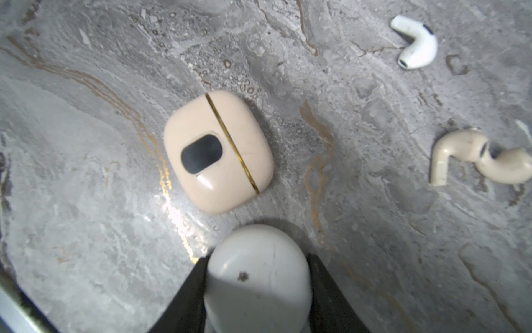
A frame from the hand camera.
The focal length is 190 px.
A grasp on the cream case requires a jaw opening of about 4.3 centimeters.
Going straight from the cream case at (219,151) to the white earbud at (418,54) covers 11.8 centimeters.
